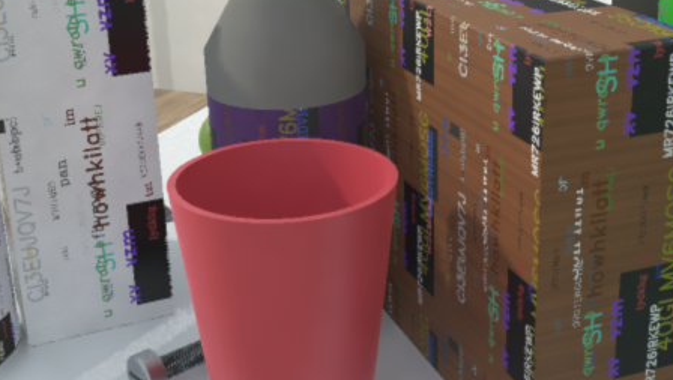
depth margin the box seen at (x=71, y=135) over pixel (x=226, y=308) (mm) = 88
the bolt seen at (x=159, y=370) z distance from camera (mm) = 416
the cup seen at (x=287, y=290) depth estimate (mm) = 342
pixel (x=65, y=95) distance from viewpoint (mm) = 433
